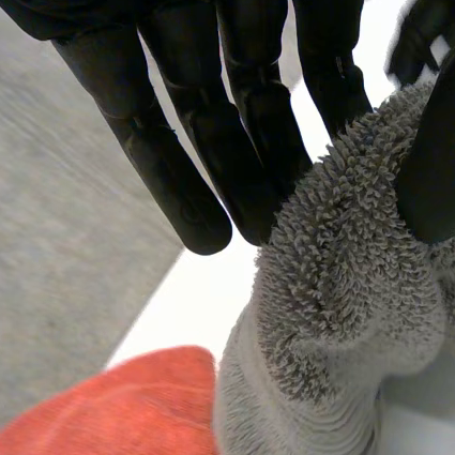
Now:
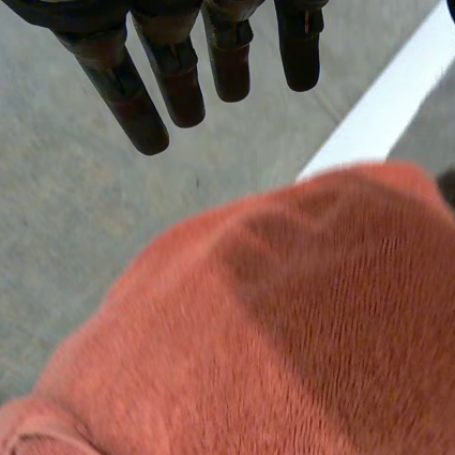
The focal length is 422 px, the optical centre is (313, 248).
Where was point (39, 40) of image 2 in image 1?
out of view
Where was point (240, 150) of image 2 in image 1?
[91, 287]
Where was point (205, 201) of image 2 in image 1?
[60, 339]
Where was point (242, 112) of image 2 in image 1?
[90, 255]
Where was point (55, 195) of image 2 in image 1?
out of view
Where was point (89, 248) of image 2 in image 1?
out of view
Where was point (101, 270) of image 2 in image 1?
out of view
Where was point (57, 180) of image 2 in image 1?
out of view
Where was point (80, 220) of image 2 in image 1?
out of view
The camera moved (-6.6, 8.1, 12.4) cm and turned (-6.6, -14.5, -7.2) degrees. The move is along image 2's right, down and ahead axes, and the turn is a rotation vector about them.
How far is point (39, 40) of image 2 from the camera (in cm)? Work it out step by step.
Match in image 1: out of view, so can't triangulate
Depth by eye ≈ 43.5 cm
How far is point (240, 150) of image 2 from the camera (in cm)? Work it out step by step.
Match in image 1: (91, 287)
Lens distortion: small
Corrected for the turn = (91, 287) rotated by (6.6, 14.5, 7.2) degrees = (214, 218)
Parallax in y = 218 - 150 = 68 px
Pixels from centre = 218 - 248 = -30 px
Depth = (focal length × move down - pixels from centre × move ahead) / parallax = (422 × 8.1 - (-30) × 12.4) / 68 = (3418.2 - (-372)) / 68 = 3790.2 / 68 = 55.7 cm
